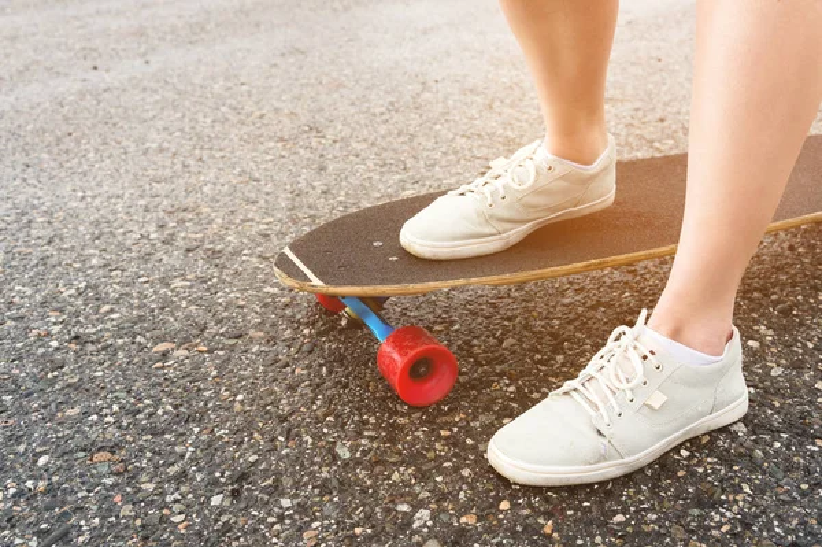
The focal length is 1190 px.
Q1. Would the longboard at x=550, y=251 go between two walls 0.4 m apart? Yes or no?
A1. yes

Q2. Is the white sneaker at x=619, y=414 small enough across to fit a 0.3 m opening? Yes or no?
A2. yes

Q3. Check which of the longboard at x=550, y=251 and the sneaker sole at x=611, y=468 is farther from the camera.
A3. the longboard

